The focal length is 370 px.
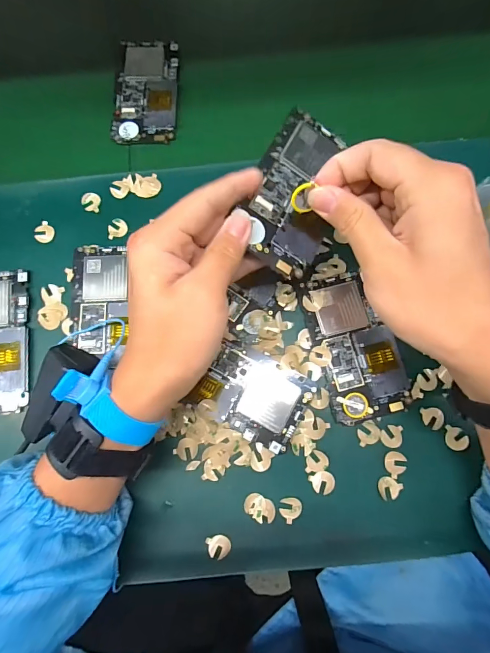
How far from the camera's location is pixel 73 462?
8.86 inches

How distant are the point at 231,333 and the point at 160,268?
0.121 metres

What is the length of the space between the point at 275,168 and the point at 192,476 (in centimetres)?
24.9

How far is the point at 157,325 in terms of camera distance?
21.0 cm

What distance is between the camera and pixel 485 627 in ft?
1.266

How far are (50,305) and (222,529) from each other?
0.243 m

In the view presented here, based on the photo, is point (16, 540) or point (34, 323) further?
point (34, 323)

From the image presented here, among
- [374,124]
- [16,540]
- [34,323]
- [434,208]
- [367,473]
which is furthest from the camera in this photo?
[374,124]

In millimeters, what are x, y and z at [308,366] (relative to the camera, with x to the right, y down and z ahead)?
(54, 34, 312)

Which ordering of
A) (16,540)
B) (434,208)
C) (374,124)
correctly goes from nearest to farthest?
1. (434,208)
2. (16,540)
3. (374,124)

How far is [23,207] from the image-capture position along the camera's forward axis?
1.157 feet

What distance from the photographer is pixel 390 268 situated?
199 millimetres

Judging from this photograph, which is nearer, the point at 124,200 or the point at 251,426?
the point at 251,426

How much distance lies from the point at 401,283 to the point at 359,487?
0.179m

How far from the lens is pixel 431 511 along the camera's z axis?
28.7 cm

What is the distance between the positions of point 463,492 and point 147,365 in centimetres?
26.3

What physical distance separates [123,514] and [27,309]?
0.197 metres

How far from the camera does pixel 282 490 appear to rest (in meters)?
0.294

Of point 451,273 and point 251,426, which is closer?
point 451,273

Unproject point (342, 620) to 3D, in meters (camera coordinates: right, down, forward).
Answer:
(0.108, 0.327, 0.407)

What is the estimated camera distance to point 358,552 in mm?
291

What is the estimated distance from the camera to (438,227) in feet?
0.587

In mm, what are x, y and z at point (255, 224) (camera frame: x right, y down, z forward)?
(7, -71, 253)
